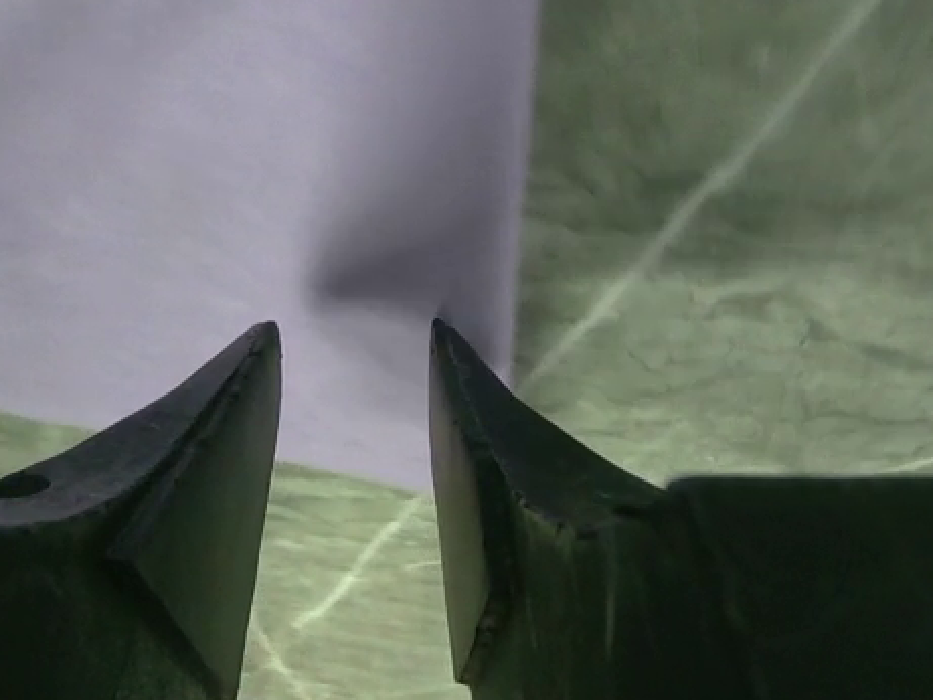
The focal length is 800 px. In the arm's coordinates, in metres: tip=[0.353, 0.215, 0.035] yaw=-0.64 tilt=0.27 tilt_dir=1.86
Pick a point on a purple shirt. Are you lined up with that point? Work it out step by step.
Purple shirt: at (124, 65)
Where the gripper would land: (376, 270)
Gap right in the picture ≈ -0.044 m
Gap up in the picture ≈ 0.043 m
Picture right, in the arm's axes = (cos(yaw), sin(yaw)) = (cos(-0.64), sin(-0.64)) = (0.802, -0.597)
Picture up, in the arm's axes = (-sin(yaw), cos(yaw)) = (0.597, 0.802)
Move = gap right * picture right + gap up * picture up = -0.044 * (0.802, -0.597) + 0.043 * (0.597, 0.802) = (-0.010, 0.061) m
Goal = tip + move = (0.353, 0.215) + (-0.010, 0.061) = (0.343, 0.276) m
Distance to move = sqrt((-0.010)^2 + 0.061^2) = 0.062 m
Lined up (within 0.02 m)? 0.062 >= 0.02, so no
